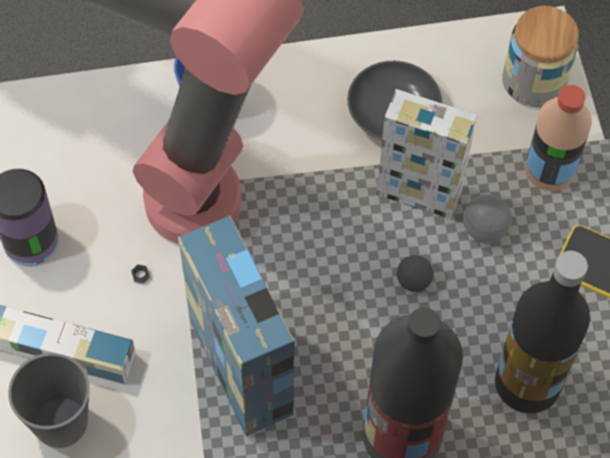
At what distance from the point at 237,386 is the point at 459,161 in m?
0.358

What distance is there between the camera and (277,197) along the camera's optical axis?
1.854m

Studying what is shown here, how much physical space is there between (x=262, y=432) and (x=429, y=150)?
36.5 centimetres

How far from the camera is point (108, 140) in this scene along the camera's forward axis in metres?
1.888

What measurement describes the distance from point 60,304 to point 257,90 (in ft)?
1.214

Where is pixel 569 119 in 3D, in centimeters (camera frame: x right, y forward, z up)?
(29.9, 174.4, 12.3)

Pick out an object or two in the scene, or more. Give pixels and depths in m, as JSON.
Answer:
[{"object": "ball", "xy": [415, 273], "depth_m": 1.764}, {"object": "bottle", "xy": [544, 338], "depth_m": 1.560}]

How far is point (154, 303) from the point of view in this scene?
1.788 meters

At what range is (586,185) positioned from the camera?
1.866 meters

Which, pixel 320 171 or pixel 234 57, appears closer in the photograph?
pixel 234 57

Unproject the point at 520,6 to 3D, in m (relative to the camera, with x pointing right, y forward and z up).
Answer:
(0.396, 2.833, 0.408)

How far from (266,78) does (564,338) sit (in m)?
0.570

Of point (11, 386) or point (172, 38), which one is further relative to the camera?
point (11, 386)

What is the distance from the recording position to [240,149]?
5.771 ft

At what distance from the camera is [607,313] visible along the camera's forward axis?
178.9cm

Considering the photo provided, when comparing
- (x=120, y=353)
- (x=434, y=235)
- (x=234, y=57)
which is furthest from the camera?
(x=434, y=235)

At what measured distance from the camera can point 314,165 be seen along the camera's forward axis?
6.153ft

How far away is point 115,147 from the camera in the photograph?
188.4 cm
